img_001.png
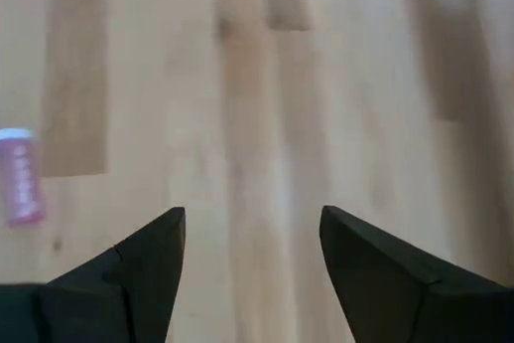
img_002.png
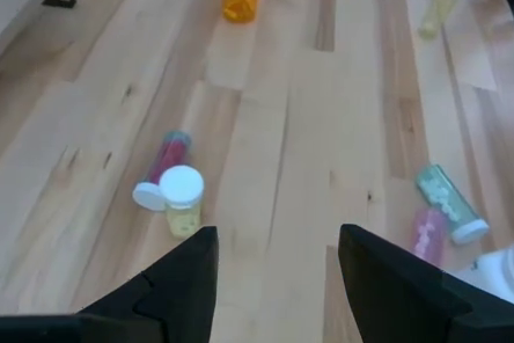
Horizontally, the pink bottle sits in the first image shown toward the left.
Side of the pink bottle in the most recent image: right.
